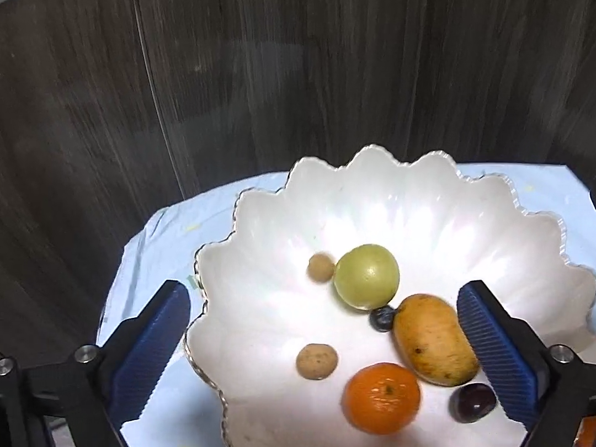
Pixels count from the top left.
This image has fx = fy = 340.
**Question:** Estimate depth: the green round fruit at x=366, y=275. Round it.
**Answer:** 22 cm.

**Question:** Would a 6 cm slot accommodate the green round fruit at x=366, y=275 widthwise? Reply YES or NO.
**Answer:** YES

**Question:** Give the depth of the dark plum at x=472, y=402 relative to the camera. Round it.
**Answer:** Somewhere near 17 cm.

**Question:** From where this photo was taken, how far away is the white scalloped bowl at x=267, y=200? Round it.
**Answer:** 26 cm.

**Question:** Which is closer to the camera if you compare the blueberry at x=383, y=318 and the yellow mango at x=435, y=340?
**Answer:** Going with the yellow mango.

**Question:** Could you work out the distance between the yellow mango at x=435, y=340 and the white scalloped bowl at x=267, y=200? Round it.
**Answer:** Around 16 cm.

